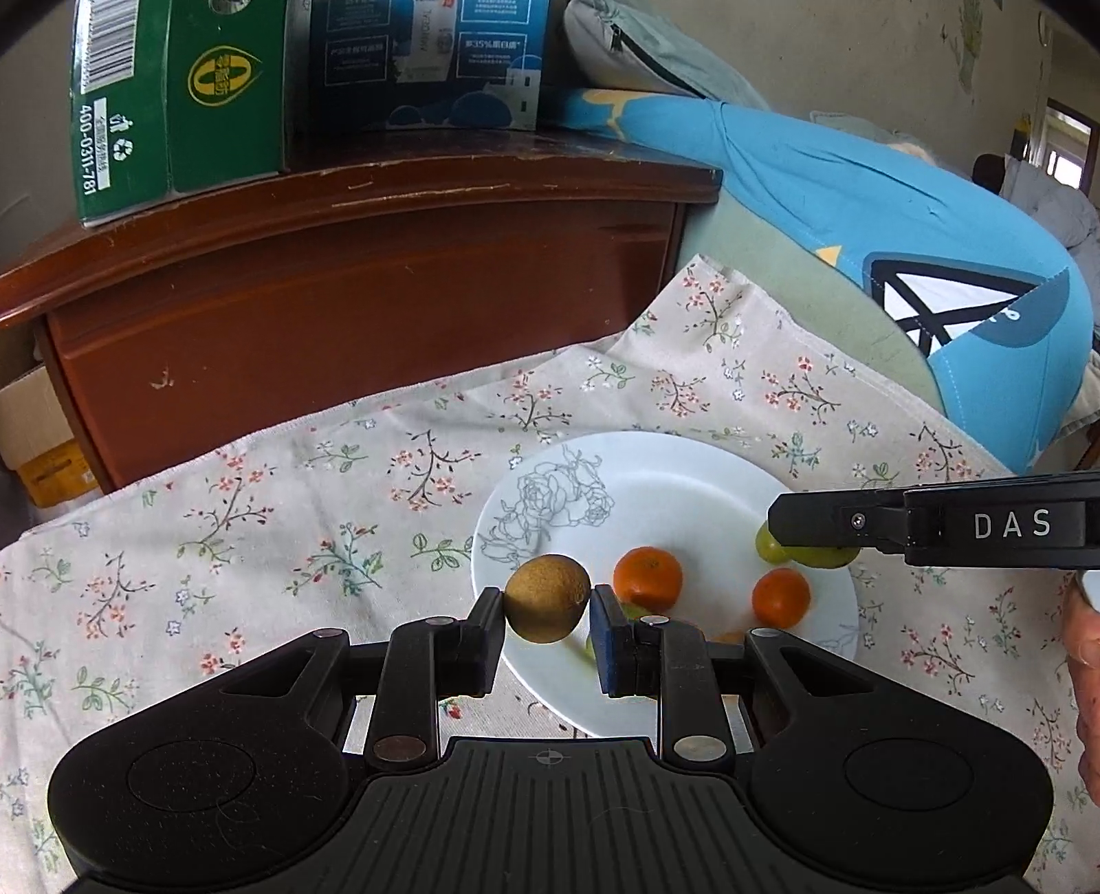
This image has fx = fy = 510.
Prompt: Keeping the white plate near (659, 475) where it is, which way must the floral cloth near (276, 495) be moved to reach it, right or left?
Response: Right

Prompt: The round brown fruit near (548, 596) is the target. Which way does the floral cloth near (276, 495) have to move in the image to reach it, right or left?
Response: Right

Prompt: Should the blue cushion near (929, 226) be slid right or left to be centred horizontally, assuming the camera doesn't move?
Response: Left

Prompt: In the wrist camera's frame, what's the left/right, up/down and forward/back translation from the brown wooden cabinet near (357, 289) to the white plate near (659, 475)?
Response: 0.176m to the right, then 0.106m down, then 0.039m forward

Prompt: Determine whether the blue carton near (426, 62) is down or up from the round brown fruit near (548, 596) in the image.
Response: Up

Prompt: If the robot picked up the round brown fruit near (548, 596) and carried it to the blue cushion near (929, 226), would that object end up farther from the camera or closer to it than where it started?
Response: Farther

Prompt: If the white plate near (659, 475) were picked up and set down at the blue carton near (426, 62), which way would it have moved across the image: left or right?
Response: Left

